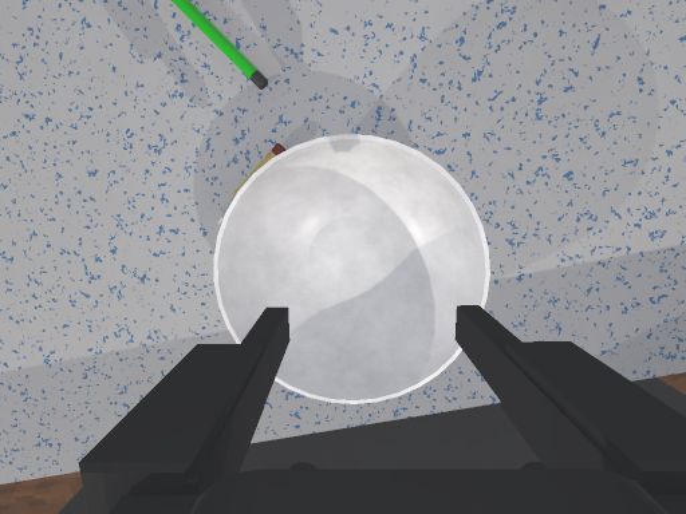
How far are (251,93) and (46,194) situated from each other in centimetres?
20.6

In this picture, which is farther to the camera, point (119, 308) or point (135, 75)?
point (119, 308)

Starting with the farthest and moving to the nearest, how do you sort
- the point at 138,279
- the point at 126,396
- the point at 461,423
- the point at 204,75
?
1. the point at 461,423
2. the point at 126,396
3. the point at 138,279
4. the point at 204,75

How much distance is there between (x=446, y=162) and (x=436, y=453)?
561mm

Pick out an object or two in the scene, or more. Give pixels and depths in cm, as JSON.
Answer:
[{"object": "pen", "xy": [223, 43], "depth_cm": 26.8}, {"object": "bowl", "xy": [353, 265], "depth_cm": 30.1}]

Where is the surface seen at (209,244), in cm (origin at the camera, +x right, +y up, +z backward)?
(-12.0, 1.1, -30.6)

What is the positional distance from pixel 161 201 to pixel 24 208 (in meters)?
0.13

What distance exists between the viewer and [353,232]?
296 mm

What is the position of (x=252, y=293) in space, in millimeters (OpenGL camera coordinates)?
(-72, -29, -272)

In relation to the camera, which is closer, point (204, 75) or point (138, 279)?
point (204, 75)

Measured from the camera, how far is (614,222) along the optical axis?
0.955ft

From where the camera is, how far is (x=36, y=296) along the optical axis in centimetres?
32.1

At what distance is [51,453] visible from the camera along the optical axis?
0.35 metres

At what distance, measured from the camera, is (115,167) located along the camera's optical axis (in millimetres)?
298

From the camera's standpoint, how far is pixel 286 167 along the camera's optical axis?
0.786ft

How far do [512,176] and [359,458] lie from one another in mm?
592

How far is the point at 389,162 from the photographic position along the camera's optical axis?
24.6 centimetres

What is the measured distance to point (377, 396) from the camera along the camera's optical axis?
0.25 m
